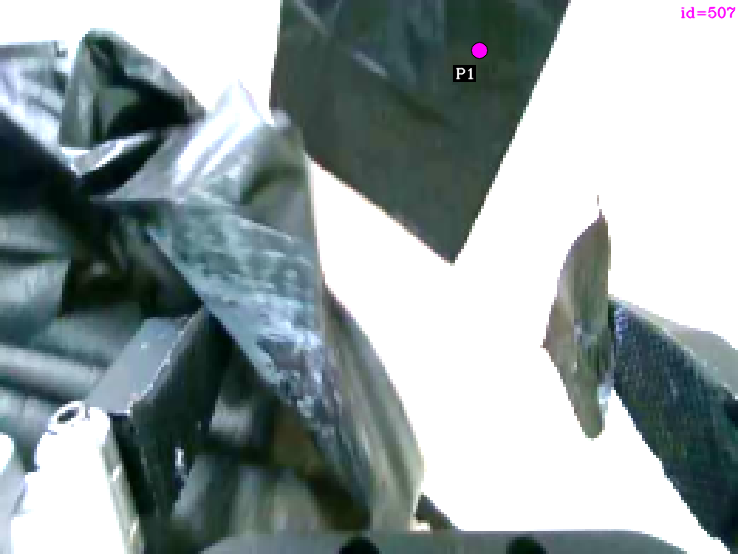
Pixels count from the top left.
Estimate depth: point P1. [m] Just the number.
0.364

